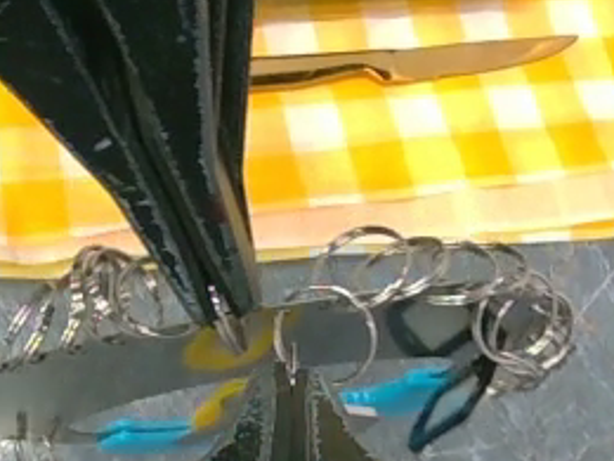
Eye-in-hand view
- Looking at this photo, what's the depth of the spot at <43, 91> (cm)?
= 14.5
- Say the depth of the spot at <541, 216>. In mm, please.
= 439
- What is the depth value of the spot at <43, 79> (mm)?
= 143
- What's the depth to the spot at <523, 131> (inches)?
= 18.0
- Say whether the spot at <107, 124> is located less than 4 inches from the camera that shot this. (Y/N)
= N
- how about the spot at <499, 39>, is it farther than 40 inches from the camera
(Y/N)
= N
